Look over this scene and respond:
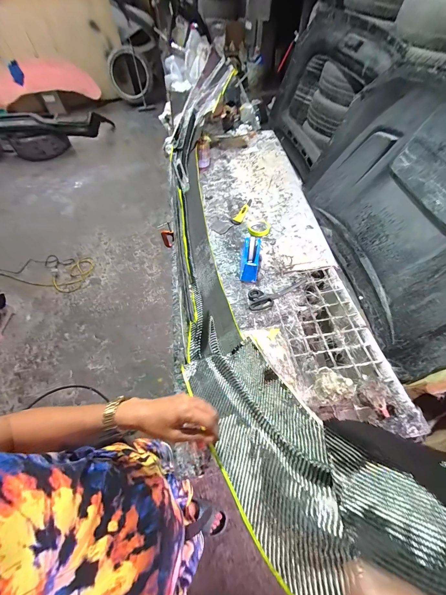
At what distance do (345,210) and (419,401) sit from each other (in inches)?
49.73

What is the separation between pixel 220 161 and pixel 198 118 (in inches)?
9.53

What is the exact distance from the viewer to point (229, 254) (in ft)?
3.286

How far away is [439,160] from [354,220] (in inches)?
20.74

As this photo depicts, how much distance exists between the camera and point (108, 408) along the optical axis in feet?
1.305

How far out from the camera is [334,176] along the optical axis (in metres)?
1.898

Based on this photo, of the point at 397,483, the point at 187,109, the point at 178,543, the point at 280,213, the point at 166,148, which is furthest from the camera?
the point at 166,148

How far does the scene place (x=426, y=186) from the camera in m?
1.281

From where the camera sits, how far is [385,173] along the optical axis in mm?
1552

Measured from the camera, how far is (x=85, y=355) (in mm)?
1634

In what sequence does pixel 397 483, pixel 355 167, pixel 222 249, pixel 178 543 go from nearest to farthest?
pixel 397 483
pixel 178 543
pixel 222 249
pixel 355 167

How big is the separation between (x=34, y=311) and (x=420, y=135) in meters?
2.725

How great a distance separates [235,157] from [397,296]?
1.242m

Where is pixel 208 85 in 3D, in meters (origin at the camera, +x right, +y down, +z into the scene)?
(-0.072, -1.090, 1.266)

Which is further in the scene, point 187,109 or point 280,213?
point 187,109

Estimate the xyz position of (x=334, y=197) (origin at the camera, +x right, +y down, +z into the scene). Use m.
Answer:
(0.871, -0.775, 1.916)

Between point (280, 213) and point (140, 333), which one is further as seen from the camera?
point (140, 333)

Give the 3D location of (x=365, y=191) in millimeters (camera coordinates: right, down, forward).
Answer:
(965, -716, 1671)

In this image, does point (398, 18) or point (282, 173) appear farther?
point (398, 18)

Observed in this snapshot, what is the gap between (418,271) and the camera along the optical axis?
131.0 centimetres

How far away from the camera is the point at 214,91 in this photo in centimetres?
129.3

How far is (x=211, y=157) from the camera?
4.752ft

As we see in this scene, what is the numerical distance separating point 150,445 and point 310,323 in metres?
0.606
